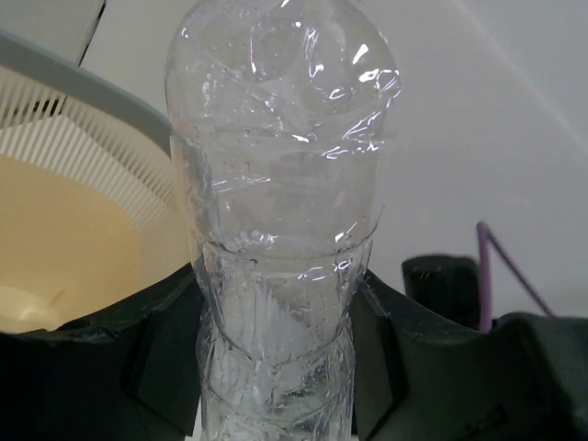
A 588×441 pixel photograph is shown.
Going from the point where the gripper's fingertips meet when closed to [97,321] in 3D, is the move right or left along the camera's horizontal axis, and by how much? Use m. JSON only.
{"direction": "left", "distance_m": 0.037}

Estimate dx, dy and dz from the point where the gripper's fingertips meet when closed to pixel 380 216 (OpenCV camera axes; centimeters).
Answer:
(14.5, -2.9, 42.8)

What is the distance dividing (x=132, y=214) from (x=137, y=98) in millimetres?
110

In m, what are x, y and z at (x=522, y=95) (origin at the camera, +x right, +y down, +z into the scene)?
(0.286, -0.161, 0.447)

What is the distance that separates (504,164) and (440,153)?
3.33 inches

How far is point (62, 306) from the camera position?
1.391 feet

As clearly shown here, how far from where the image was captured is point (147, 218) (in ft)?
1.11

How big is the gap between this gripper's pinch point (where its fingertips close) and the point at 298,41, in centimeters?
13.0

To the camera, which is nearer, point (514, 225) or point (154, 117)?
point (154, 117)

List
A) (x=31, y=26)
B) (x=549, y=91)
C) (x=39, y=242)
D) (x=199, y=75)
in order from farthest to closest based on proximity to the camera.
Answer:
(x=31, y=26) > (x=549, y=91) > (x=39, y=242) > (x=199, y=75)

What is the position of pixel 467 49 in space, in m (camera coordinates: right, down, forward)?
(0.219, -0.221, 0.452)

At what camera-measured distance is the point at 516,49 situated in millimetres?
431

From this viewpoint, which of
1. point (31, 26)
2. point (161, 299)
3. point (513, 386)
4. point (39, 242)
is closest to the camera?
point (513, 386)

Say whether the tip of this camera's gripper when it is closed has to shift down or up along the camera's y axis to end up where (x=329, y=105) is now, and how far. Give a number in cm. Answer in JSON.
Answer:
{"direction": "up", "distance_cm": 8.8}

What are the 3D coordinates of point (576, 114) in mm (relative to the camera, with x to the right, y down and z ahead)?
(345, -134, 436)

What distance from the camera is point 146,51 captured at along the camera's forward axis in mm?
592

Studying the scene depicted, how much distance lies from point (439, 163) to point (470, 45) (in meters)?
0.16

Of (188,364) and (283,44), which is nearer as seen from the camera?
(188,364)

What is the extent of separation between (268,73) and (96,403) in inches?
7.12

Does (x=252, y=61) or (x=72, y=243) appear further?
(x=72, y=243)

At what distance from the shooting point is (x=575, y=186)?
0.47 meters

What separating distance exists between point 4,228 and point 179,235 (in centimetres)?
20.4

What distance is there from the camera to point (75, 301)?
41.2cm

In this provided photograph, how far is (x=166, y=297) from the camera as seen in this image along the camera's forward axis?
0.10 metres

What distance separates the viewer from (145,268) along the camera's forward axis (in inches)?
13.03

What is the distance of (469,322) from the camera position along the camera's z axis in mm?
326

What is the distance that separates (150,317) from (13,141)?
0.31 m
